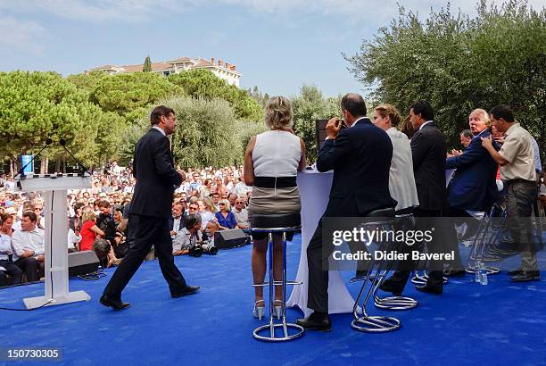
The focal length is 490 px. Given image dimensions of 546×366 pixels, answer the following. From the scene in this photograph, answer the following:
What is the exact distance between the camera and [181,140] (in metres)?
28.0

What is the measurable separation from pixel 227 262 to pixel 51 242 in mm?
2555

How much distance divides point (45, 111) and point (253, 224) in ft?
106

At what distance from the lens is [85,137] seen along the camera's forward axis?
118 ft

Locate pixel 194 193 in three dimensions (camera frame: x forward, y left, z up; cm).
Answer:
(1252, 200, -26)

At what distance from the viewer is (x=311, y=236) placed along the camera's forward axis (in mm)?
4062

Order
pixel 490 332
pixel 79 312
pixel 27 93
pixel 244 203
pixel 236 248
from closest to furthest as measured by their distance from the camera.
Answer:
1. pixel 490 332
2. pixel 79 312
3. pixel 236 248
4. pixel 244 203
5. pixel 27 93

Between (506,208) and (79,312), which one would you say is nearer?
(79,312)

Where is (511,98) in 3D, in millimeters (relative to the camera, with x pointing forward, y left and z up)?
(12719, -6138, 2169)

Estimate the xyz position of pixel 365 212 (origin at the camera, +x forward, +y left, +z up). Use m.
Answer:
(3.47, -0.65, -0.20)

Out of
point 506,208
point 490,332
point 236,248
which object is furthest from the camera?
point 236,248

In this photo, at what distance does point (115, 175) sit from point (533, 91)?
21.6 meters

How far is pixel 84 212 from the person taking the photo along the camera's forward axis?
8.55 metres

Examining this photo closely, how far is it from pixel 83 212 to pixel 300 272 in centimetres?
601

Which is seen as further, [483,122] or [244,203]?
[244,203]

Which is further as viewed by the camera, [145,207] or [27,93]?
[27,93]

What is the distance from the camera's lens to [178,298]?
16.0 ft

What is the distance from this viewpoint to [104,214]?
9023mm

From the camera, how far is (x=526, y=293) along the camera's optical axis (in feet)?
15.2

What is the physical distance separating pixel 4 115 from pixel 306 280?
3164cm

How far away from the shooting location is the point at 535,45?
12.0 meters

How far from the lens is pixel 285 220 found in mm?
3617

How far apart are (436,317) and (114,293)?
2.79 metres
